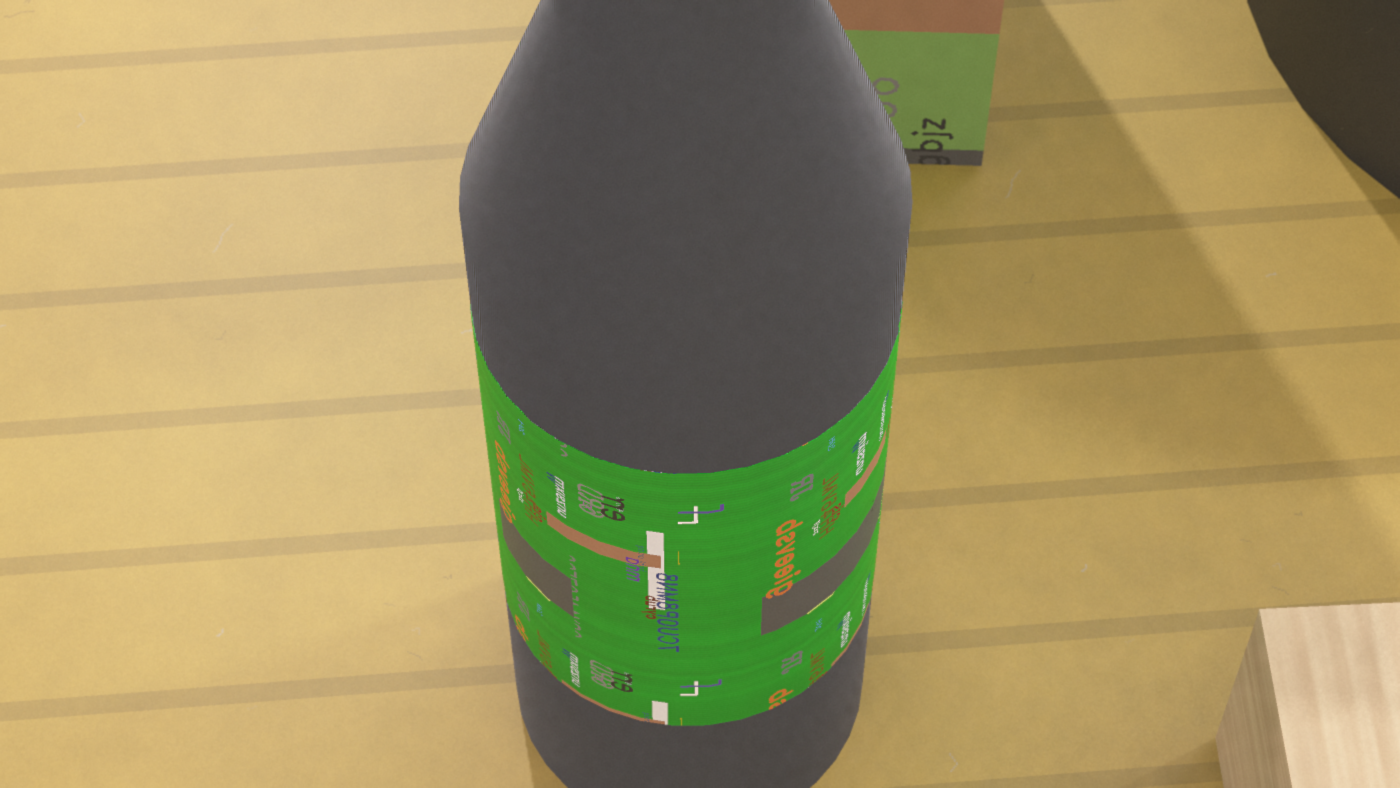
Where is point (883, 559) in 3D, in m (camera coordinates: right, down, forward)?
(0.033, 0.029, 0.501)

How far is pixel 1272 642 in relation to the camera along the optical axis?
0.441 meters

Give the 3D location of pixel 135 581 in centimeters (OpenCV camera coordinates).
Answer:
(-10.0, 3.3, 49.9)

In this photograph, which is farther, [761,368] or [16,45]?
[16,45]

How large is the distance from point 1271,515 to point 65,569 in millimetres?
215

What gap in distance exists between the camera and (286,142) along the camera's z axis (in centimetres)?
55.2

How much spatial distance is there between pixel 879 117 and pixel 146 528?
197 millimetres

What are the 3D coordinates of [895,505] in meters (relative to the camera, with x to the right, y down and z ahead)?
(0.035, 0.020, 0.507)

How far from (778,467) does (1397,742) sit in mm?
117

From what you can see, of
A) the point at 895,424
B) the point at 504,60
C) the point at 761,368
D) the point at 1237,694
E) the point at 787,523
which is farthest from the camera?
the point at 504,60

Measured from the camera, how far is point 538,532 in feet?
1.334

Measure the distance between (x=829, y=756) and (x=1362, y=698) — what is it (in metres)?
0.091

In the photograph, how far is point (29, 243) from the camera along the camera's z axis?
539mm

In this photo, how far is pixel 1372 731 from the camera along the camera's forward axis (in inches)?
17.02

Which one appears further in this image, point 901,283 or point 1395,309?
point 1395,309

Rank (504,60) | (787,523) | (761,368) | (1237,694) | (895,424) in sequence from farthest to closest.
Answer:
(504,60), (895,424), (1237,694), (787,523), (761,368)

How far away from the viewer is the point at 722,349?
35.5 centimetres

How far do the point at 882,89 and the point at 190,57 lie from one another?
141mm

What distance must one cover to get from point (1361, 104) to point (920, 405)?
0.104m

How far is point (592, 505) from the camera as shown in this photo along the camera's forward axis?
0.389 metres

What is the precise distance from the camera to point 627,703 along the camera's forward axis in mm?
436

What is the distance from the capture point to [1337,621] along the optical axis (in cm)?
44.3
